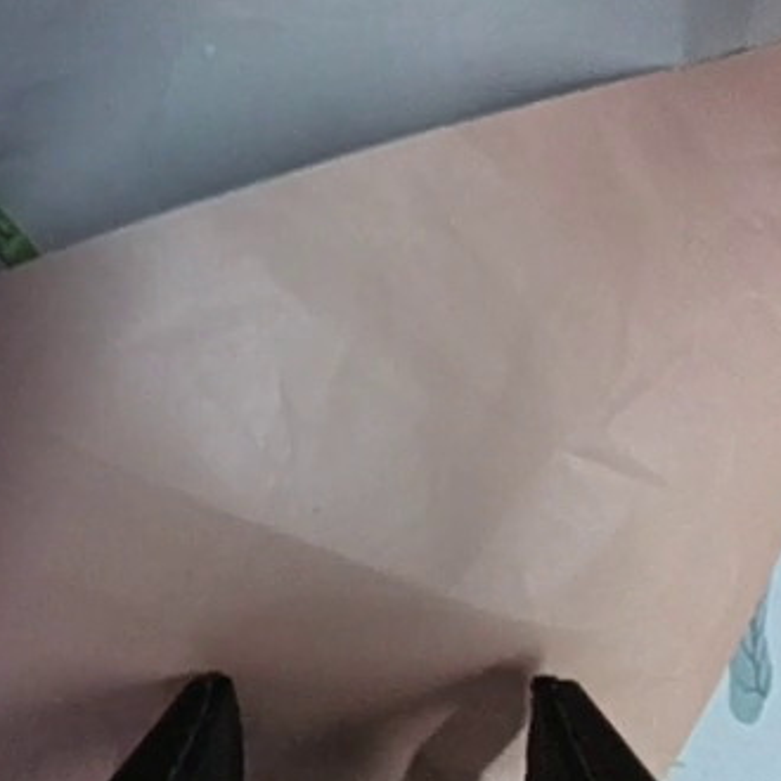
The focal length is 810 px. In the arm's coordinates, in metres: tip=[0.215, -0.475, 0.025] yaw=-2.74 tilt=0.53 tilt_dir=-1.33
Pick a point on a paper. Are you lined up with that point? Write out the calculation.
Paper: at (401, 427)
Going straight down, the gripper lands at: (375, 682)
Gap right in the picture ≈ 0.004 m
Gap up in the picture ≈ 0.037 m
Picture right, in the arm's axes = (cos(yaw), sin(yaw)) = (cos(-2.74), sin(-2.74)) = (-0.920, -0.391)
Picture up, in the arm's axes = (-sin(yaw), cos(yaw)) = (0.391, -0.920)
Move = gap right × picture right + gap up × picture up = 0.004 × (-0.920, -0.391) + 0.037 × (0.391, -0.920) = (0.011, -0.036) m
New position = tip + move = (0.215, -0.475) + (0.011, -0.036) = (0.226, -0.511) m
Distance to move = √(0.011² + (-0.036)²) = 0.038 m
Lined up (within 0.02 m)? 0.038 ≥ 0.02, so no
